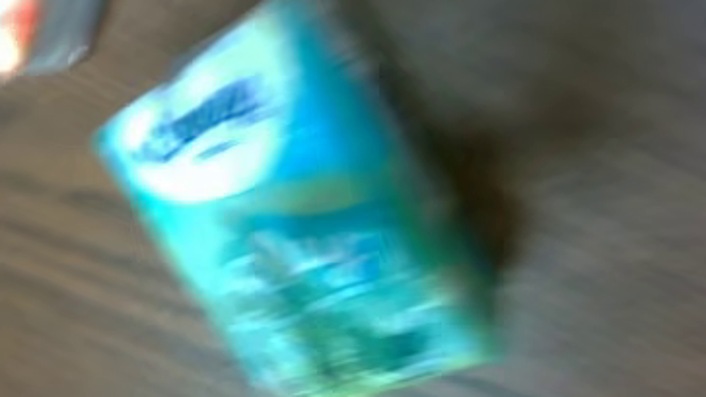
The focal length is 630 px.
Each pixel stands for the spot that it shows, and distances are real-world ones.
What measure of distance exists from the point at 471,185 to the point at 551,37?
0.101ft

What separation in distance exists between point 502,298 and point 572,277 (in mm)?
14

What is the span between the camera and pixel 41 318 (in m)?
0.182

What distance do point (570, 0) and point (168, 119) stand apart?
73 millimetres

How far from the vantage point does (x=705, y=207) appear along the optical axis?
0.124m

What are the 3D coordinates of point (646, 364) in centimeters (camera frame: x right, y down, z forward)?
(5.9, 3.4, 13.7)

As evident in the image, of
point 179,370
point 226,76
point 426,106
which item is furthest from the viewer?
point 179,370

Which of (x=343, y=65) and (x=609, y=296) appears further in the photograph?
(x=609, y=296)

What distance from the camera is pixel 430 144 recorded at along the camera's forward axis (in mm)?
132

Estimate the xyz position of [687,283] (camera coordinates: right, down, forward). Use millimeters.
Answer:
(62, 16, 129)

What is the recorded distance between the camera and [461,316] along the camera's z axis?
116 millimetres

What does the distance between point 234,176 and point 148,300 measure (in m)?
0.072

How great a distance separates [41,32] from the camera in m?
0.121

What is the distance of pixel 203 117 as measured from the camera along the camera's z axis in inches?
4.38

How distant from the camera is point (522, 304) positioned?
0.140 m

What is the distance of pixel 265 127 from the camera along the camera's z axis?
0.109 m

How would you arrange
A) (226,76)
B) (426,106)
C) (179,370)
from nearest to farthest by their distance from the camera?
1. (226,76)
2. (426,106)
3. (179,370)

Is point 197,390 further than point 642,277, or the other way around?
point 197,390

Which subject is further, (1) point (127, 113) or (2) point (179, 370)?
(2) point (179, 370)

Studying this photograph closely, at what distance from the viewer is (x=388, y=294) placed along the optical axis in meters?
0.115

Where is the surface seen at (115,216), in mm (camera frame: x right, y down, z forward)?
(-63, 5, 161)

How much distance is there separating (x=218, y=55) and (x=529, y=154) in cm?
6.2

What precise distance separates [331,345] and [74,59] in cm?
8.6
